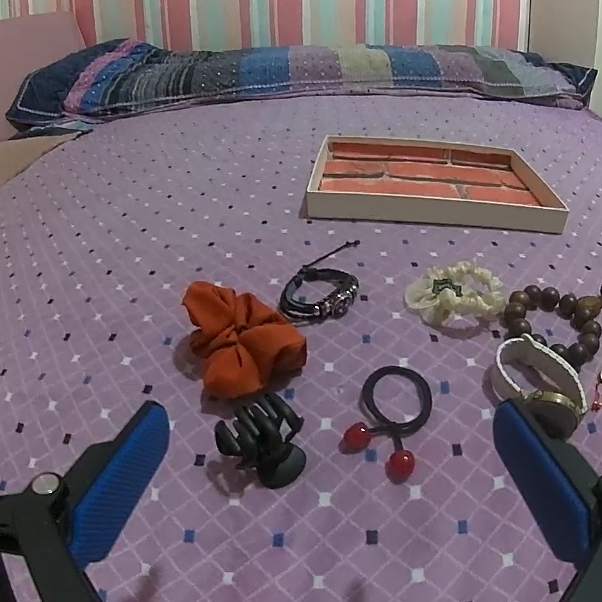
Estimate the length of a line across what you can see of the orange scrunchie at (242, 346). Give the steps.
True size: about 7.5 cm
Edge pixels: (190, 349), (285, 318)
Size in the image = sqrt((285 - 190)^2 + (349 - 318)^2) = 100 px
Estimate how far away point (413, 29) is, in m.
1.55
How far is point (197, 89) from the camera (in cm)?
112.1
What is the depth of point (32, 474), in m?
0.19
